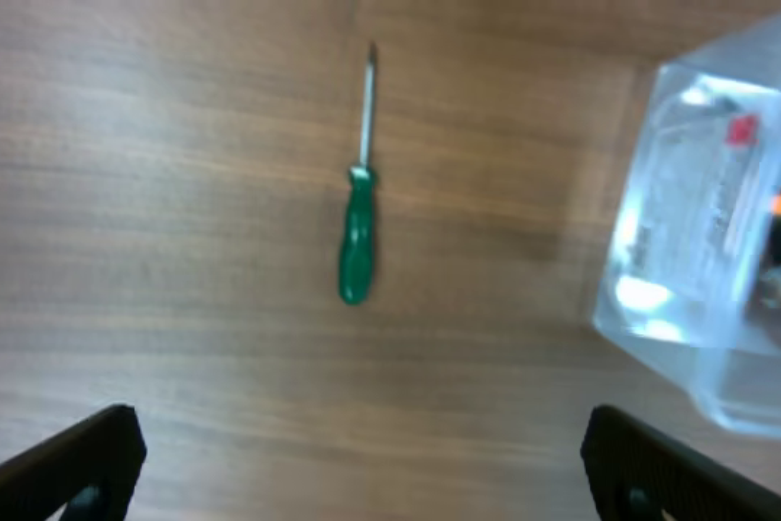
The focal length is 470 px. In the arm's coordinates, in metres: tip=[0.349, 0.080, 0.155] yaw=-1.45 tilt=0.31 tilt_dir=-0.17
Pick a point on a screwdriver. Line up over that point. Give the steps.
Screwdriver: pixel (357, 251)
Going straight down, the gripper lands at: (337, 279)
Offset right in the picture ≈ 0.011 m
Offset up in the picture ≈ 0.016 m
Picture right, in the arm's axes = (cos(yaw), sin(yaw)) = (cos(-1.45), sin(-1.45)) = (0.121, -0.993)
Picture up, in the arm's axes = (-sin(yaw), cos(yaw)) = (0.993, 0.121)
Move = offset right × picture right + offset up × picture up = 0.011 × (0.121, -0.993) + 0.016 × (0.993, 0.121) = (0.017, -0.009) m
New position = tip + move = (0.349, 0.080) + (0.017, -0.009) = (0.366, 0.071) m
Distance to move = √(0.017² + (-0.009)²) = 0.019 m
Lined up to begin with (within 0.02 m)? 0.019 < 0.02, so yes
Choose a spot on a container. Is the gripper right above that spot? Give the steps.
Container: pixel (692, 320)
Going straight down, the gripper lands at: (337, 279)
Offset right in the picture ≈ 0.148 m
Offset up in the picture ≈ -0.005 m
Picture right, in the arm's axes = (cos(yaw), sin(yaw)) = (cos(-1.45), sin(-1.45)) = (0.121, -0.993)
Picture up, in the arm's axes = (-sin(yaw), cos(yaw)) = (0.993, 0.121)
Move = offset right × picture right + offset up × picture up = 0.148 × (0.121, -0.993) + (-0.005) × (0.993, 0.121) = (0.013, -0.148) m
New position = tip + move = (0.349, 0.080) + (0.013, -0.148) = (0.362, -0.068) m
Distance to move = √(0.013² + (-0.148)²) = 0.149 m
Lined up (within 0.02 m)? 0.149 ≥ 0.02, so no
